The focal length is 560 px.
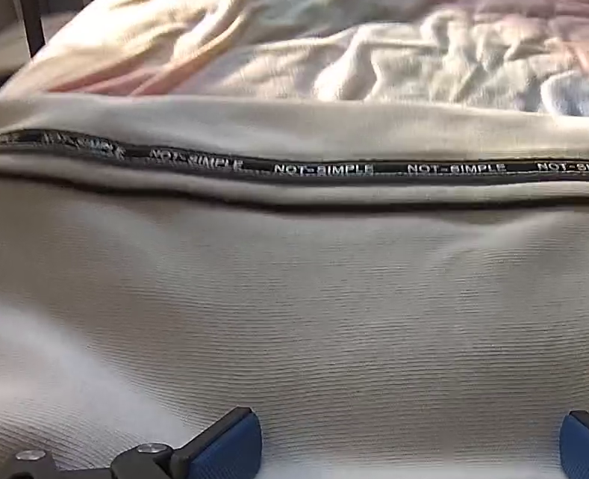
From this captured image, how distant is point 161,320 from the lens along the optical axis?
0.189 metres

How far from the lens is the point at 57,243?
216 millimetres

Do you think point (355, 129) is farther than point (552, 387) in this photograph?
Yes

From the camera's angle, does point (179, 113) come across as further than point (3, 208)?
Yes

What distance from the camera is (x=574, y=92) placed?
1.088 feet

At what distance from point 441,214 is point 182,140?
0.128 m

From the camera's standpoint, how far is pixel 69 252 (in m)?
0.213

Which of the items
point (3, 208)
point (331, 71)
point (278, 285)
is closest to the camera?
point (278, 285)

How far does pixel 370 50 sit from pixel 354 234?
0.222 meters

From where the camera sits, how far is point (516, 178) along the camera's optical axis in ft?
0.710

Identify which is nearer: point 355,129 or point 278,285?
point 278,285

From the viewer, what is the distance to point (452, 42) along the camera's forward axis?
40.0 cm

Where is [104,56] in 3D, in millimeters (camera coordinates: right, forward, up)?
(-156, 413, 146)

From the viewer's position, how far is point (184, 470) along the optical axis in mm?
105

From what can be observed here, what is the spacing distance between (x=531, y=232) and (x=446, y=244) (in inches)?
1.28

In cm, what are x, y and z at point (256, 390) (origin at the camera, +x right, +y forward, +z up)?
(-1.3, 16.7, -4.5)

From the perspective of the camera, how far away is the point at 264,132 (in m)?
0.263

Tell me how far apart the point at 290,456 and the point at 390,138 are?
0.152m

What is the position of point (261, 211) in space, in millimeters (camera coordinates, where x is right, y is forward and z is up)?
(-13, 227, 11)

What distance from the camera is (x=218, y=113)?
280mm

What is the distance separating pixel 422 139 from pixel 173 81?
197mm

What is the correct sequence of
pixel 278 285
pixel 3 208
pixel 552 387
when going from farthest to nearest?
pixel 3 208
pixel 278 285
pixel 552 387

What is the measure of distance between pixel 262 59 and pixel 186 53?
0.063 meters
